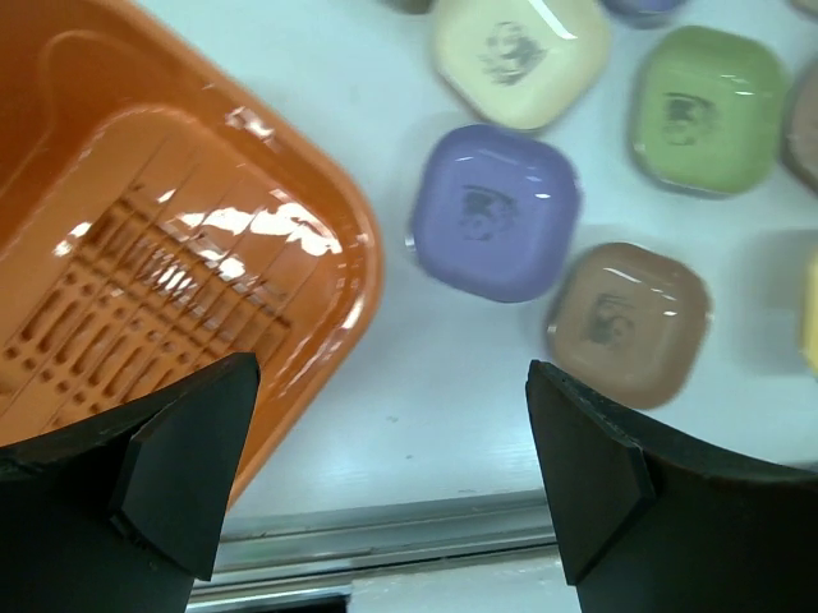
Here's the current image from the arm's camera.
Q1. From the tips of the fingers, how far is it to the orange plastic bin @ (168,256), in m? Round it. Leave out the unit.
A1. 0.33

